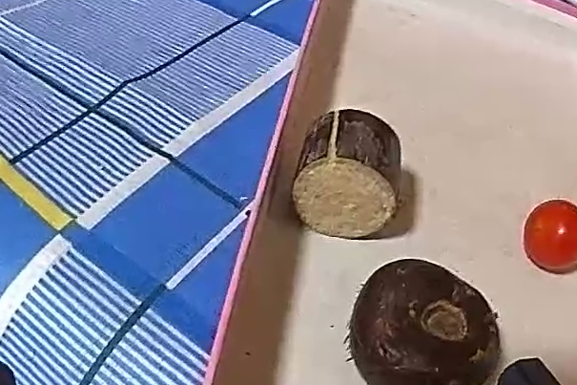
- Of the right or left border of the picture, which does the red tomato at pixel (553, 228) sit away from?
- left
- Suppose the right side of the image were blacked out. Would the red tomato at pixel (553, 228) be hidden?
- yes
